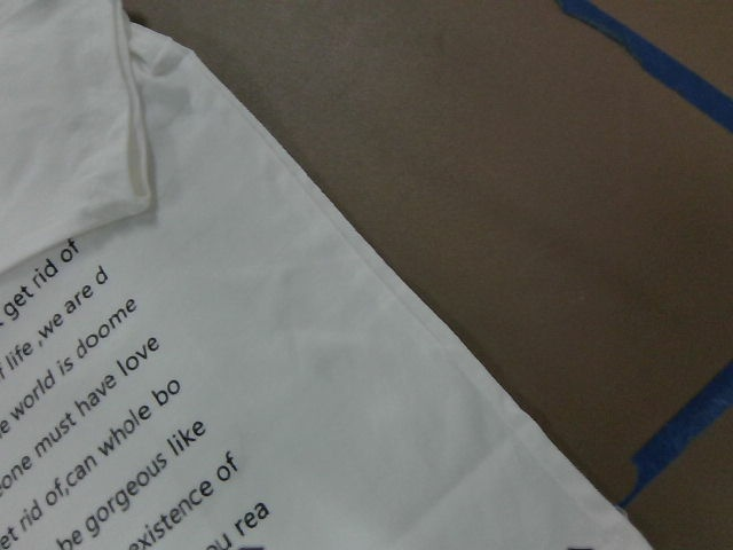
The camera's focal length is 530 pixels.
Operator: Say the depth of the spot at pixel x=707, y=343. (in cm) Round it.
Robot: 19 centimetres.
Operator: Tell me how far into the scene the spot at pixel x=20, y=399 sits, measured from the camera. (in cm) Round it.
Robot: 26 centimetres.
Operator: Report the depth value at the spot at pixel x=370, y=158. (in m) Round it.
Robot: 0.23 metres.
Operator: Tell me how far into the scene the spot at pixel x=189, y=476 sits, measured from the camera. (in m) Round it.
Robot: 0.23 metres.
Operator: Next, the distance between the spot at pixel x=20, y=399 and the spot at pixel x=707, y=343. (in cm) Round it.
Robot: 30 centimetres.
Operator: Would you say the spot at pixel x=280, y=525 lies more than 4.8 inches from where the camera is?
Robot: Yes.
